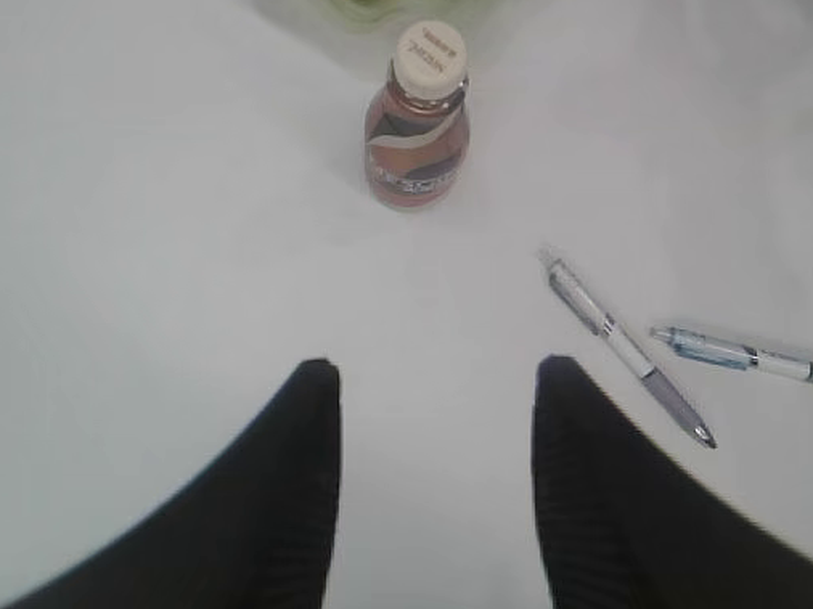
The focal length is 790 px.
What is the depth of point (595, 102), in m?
0.51
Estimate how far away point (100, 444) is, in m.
0.44
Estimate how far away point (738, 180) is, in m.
0.51
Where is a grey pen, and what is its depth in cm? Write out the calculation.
Pixel: (563, 280)
Edge pixels: (540, 255), (712, 448)
Apparent size = sqrt((712 - 540)^2 + (448 - 255)^2) = 259 px
Actual size: about 14.7 cm
Distance = focal length * actual size / apparent size = 790 * 14.7 / 259 = 44.8 cm
